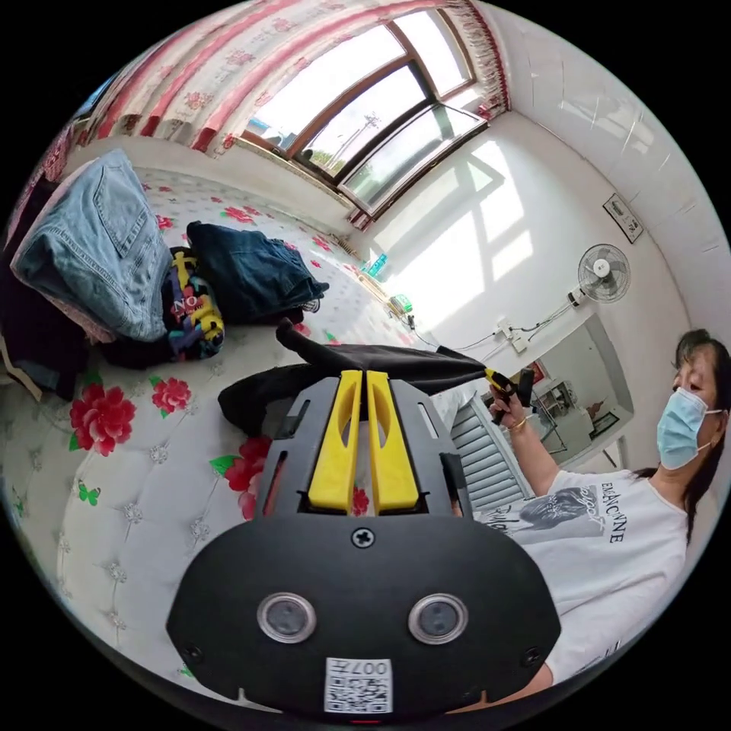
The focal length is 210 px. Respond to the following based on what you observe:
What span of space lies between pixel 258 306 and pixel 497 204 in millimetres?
2064

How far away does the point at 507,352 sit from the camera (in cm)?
162.6

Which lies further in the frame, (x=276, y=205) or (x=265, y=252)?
(x=276, y=205)

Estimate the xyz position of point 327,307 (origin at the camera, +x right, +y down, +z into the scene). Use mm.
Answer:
(-191, -307, 976)

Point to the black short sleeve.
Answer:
(410, 362)

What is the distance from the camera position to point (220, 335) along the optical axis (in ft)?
1.246

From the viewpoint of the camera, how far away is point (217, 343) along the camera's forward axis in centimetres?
38.0

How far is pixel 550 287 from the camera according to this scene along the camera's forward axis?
1.304 metres

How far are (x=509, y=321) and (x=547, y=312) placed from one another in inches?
14.10

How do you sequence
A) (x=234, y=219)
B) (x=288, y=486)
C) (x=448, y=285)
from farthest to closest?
(x=448, y=285), (x=234, y=219), (x=288, y=486)

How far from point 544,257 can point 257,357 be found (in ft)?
6.910

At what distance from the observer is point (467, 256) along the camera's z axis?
5.187 feet

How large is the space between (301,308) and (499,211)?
6.211 ft

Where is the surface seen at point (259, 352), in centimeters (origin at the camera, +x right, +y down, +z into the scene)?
(-29.9, -5.4, 54.4)

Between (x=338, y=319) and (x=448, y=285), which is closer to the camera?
(x=338, y=319)

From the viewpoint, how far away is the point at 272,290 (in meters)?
0.473

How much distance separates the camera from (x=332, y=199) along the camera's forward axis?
150.3 centimetres

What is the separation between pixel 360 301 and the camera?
1.329m

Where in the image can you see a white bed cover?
(137, 488)
